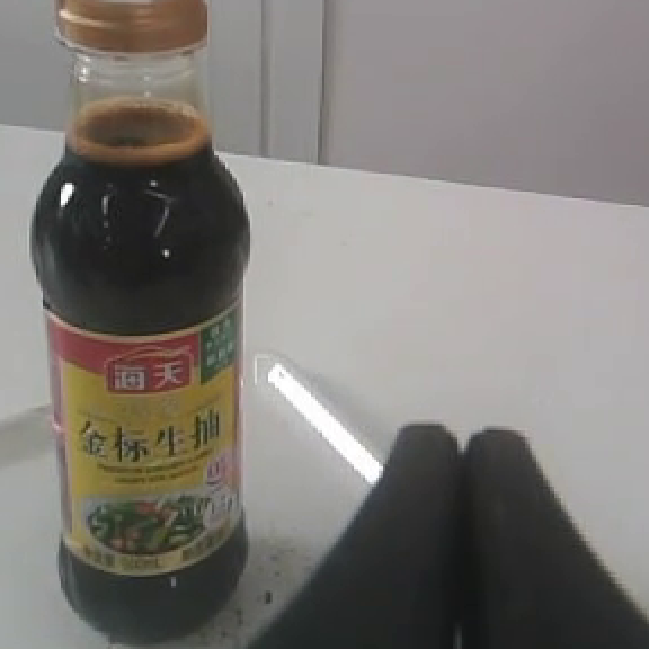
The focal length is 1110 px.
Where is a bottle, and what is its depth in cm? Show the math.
Location: (140, 219)
Opposite edges: (32, 246), (244, 205)
Span in the image = √((244 − 32)² + (246 − 205)²) = 216 px
Actual span ≈ 6.4 cm
Depth = focal length × actual span / span in the image = 1110 × 6.4 / 216 = 32.9 cm
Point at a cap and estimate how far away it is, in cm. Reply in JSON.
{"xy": [131, 3], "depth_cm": 30.7}
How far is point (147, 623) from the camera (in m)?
0.391
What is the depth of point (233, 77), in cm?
117.2
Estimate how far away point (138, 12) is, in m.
0.307
